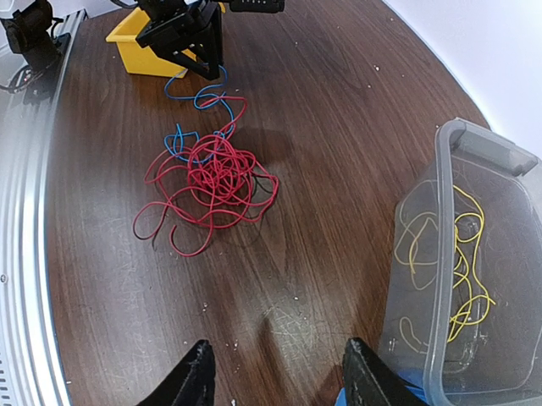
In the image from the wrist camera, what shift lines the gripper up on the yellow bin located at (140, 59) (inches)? The move is 7.8 inches left and 5.3 inches up.
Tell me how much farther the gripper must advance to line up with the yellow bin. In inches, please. 13.4 inches from the fingertips.
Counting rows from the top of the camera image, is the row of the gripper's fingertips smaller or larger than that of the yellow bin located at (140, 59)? The row number is larger for the gripper's fingertips.
